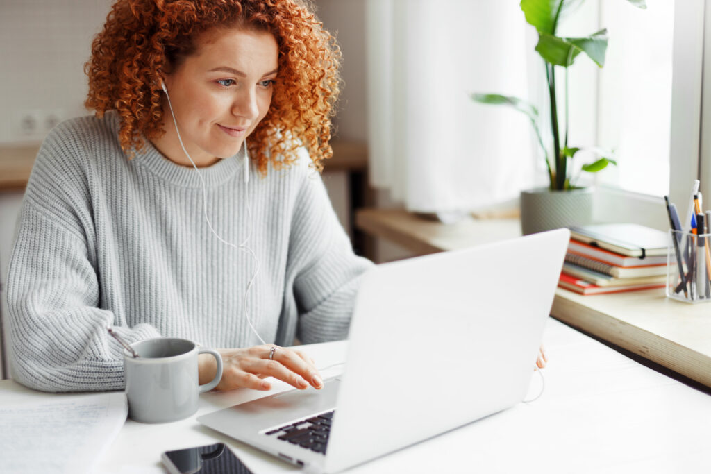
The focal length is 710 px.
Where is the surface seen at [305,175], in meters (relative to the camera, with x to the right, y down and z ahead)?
(-0.10, -0.12, 1.38)

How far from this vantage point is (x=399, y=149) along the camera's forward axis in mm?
2092

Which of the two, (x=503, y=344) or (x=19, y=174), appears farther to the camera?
(x=19, y=174)

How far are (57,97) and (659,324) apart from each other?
268 cm

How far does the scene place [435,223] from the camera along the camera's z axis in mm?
1978

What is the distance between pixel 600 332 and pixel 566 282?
18 centimetres

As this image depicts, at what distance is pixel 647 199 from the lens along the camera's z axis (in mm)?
1528

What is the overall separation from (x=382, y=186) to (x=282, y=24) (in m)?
1.15

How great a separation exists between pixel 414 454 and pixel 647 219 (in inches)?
39.1

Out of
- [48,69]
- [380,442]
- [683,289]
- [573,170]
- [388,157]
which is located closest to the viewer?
[380,442]

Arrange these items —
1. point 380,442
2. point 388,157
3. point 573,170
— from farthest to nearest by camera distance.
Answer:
1. point 388,157
2. point 573,170
3. point 380,442

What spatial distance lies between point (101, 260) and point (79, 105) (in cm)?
209

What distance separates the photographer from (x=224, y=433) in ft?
2.58

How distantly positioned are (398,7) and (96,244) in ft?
4.01

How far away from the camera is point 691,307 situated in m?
1.15

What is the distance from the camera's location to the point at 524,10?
1368 mm

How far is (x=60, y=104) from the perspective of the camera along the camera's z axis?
2998 mm

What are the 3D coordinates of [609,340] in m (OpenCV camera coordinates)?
(0.41, 0.17, 1.14)

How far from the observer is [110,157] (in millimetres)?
1205

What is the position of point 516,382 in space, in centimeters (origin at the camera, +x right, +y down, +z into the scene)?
(19, 17, 84)

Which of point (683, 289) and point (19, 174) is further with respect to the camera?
point (19, 174)

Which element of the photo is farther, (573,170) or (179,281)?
(573,170)

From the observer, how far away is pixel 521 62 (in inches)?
72.1
